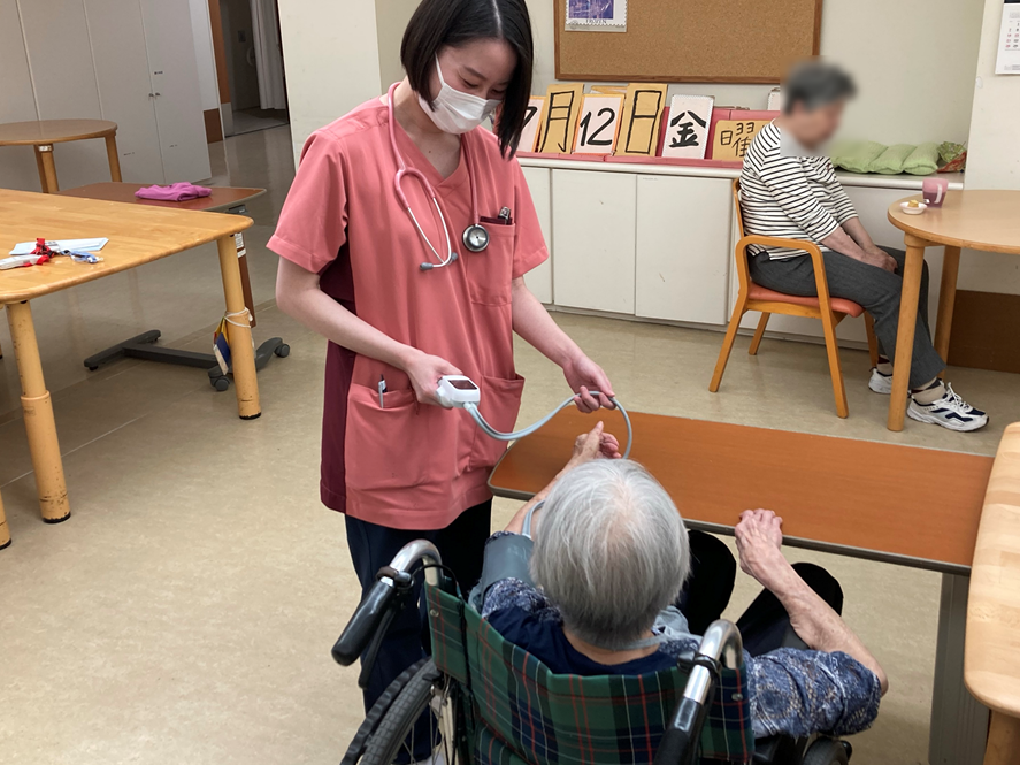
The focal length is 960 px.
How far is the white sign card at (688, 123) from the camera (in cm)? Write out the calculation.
Edges: (693, 95), (681, 157)
Real size ≈ 28.4 cm
Size in the image = √((693 − 681)² + (157 − 95)²) = 63 px
Depth = focal length × real size / size in the image = 960 × 28.4 / 63 = 432.8 cm
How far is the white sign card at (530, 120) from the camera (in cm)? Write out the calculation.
Edges: (538, 96), (525, 152)
Real size ≈ 27.1 cm
Size in the image = √((538 − 525)² + (152 − 96)²) = 57 px
Depth = focal length × real size / size in the image = 960 × 27.1 / 57 = 456.4 cm
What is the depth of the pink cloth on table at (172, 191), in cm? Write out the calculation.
Edges: (135, 196), (210, 188)
Real size ≈ 32.6 cm
Size in the image = √((210 − 135)² + (196 − 188)²) = 75 px
Depth = focal length × real size / size in the image = 960 × 32.6 / 75 = 417.3 cm
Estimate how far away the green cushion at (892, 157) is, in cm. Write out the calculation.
Edges: (869, 171), (915, 145)
Real size ≈ 19.8 cm
Size in the image = √((915 − 869)² + (171 − 145)²) = 53 px
Depth = focal length × real size / size in the image = 960 × 19.8 / 53 = 358.6 cm
